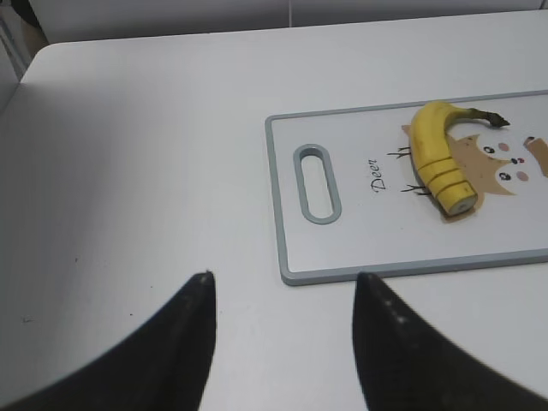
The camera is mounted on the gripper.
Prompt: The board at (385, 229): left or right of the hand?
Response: I'm going with right.

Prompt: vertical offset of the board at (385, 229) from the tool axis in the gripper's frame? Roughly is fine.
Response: You'd move 0.10 metres down.

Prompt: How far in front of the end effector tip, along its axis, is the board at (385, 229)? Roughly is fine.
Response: Something like 0.27 metres.

